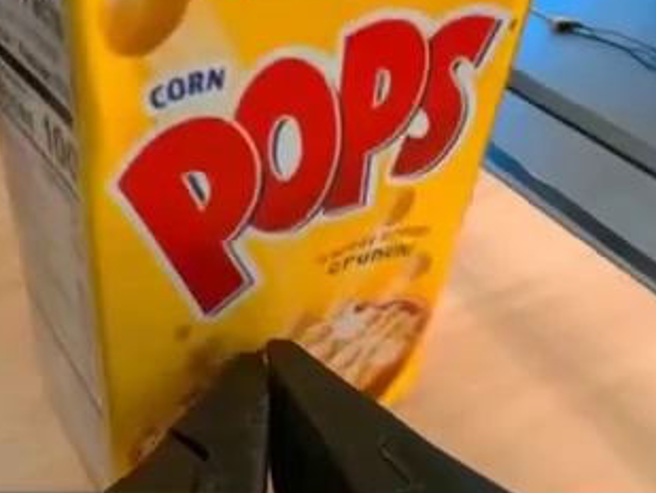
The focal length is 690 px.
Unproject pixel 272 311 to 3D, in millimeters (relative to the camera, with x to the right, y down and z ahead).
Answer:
(-9, 11, 115)

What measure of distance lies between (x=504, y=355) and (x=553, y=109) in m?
2.540

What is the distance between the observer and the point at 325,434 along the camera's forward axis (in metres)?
0.074

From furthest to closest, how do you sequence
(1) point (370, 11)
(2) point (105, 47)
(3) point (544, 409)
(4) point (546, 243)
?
(4) point (546, 243) → (3) point (544, 409) → (1) point (370, 11) → (2) point (105, 47)

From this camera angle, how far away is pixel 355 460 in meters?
0.069

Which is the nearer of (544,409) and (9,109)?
(9,109)

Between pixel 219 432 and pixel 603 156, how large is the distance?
2.493 m

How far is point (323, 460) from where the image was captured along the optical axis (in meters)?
0.072

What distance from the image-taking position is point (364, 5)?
0.092 metres

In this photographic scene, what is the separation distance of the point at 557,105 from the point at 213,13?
2.723 m

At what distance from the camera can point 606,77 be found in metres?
2.833

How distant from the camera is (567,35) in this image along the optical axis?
312.6cm

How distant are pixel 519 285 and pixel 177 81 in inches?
6.88

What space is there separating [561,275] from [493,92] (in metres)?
0.137

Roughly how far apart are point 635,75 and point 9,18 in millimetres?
3096

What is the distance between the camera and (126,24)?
0.073 metres

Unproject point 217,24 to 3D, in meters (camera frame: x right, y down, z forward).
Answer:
(-0.013, -0.026, 0.080)

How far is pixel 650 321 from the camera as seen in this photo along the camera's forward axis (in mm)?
229

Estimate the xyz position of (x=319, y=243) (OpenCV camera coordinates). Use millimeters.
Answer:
(-2, 0, 113)

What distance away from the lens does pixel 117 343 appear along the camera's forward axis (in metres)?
0.099

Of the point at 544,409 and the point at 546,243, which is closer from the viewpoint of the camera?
the point at 544,409

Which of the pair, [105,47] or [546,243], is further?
[546,243]

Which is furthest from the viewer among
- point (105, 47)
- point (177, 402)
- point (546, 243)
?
point (546, 243)
